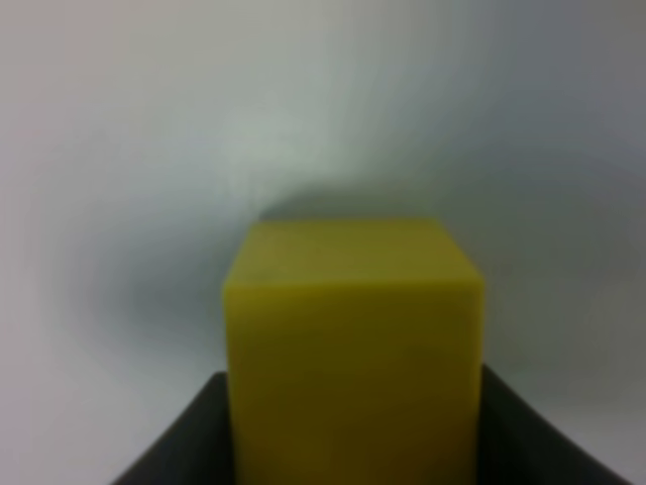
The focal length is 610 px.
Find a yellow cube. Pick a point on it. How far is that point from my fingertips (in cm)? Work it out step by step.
Where the fingertips would meet: at (337, 396), depth ≈ 12.0 cm
Yellow cube: at (353, 345), depth ≈ 10.2 cm
Ahead = object depth − fingertip depth = 10.2 − 12.0 = -1.8 cm
Right of the fingertips ≈ 0.2 cm
Down from the fingertips ≈ -1.3 cm
Straight-line distance = √(ahead² + right² + down²) = √((-1.8)² + 0.2² + (-1.3)²) = 2.2 cm
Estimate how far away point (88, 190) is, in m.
0.149
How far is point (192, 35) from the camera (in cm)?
13.8
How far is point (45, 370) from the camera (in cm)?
16.2
